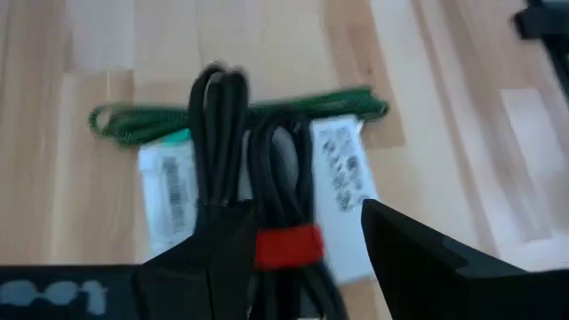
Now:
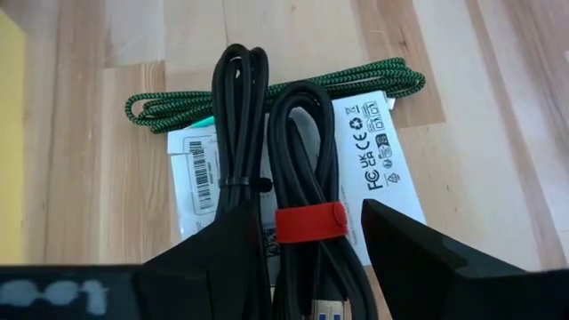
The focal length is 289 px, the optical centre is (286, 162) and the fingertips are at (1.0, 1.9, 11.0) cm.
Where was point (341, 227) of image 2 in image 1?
[319, 249]
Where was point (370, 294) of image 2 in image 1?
[342, 310]
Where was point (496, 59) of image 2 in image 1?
[447, 88]
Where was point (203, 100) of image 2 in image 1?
[176, 115]
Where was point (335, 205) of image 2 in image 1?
[314, 228]
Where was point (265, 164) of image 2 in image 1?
[244, 186]
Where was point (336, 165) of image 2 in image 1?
[312, 187]
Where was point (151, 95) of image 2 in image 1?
[120, 107]
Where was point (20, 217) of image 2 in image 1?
out of view
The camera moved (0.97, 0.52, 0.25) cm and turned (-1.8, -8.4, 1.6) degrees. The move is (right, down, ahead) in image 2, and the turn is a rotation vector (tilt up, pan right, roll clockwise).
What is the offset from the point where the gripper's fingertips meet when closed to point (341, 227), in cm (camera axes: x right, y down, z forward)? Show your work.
Same point in image 1: (319, 249)
Lens distortion: small
Corrected for the turn = (319, 249) rotated by (1.8, 8.4, -1.6) degrees = (365, 240)
Parallax in x = 365 - 341 = 24 px
Pixels from centre = 365 - 286 = 79 px
Depth = (focal length × move right - pixels from centre × move ahead) / parallax = (289 × 0.97 - 79 × 0.25) / 24 = (280.33 - 19.75) / 24 = 260.58 / 24 = 10.9 cm
Right of the camera = (x - centre x) × depth / focal length = (341 - 286) × 10.9 / 289 = 2.1 cm
Down from the camera = (y - centre y) × depth / focal length = (227 - 162) × 10.9 / 289 = 2.5 cm
From the fingertips = (right, down, depth) - fingertips = (2.1, 2.5, 10.9) - (1.0, 1.9, 11.0) = (1.1, 0.6, -0.1) cm
If I closed now, would that point be between the fingertips? yes
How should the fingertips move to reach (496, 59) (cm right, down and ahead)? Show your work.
Same point in image 1: (447, 88)
Lens distortion: small, but the point shifts too little to triangulate reliably
Depth by eye ≈ 19.1 cm
Right of the camera ≈ 14.1 cm
Down from the camera ≈ -6.9 cm
From the fingertips = (right, down, depth) - fingertips = (14.1, -6.9, 19.1) - (1.0, 1.9, 11.0) = (13.1, -8.8, 8.1) cm
If I closed now, would that point be between the fingertips? no
